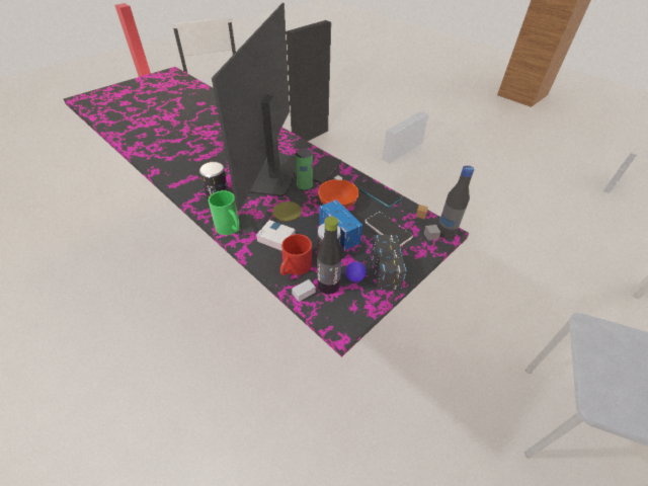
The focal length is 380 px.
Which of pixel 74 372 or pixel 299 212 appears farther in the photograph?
pixel 74 372

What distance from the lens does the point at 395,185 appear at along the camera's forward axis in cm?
274.1

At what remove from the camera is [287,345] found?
1833 mm

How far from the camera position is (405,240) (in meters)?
1.105

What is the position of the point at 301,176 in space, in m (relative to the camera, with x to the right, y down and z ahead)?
(-0.075, -0.218, 1.232)

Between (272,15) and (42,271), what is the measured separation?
1.954m

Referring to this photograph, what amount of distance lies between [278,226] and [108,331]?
4.280 feet

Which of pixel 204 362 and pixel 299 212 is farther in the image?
pixel 204 362

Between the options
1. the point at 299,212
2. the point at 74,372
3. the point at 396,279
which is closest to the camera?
the point at 396,279

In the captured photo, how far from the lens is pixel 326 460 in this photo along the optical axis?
4.886ft

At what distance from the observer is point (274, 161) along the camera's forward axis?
1254mm

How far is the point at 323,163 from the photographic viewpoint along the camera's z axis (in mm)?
1373

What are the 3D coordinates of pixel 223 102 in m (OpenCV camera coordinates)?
(-0.228, -0.318, 0.852)

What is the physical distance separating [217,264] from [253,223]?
1.122 meters

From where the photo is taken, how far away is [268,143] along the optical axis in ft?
3.951

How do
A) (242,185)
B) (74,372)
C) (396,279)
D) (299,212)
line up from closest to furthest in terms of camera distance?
(396,279) → (242,185) → (299,212) → (74,372)

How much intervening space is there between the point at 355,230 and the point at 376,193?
0.258m

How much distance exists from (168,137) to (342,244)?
90.4cm

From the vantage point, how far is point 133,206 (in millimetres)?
2533

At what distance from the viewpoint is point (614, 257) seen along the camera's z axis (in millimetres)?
2281

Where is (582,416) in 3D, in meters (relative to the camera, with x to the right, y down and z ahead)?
(0.817, 0.549, 1.186)

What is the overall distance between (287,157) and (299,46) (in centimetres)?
155.3

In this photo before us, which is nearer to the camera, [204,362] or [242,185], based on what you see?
[242,185]
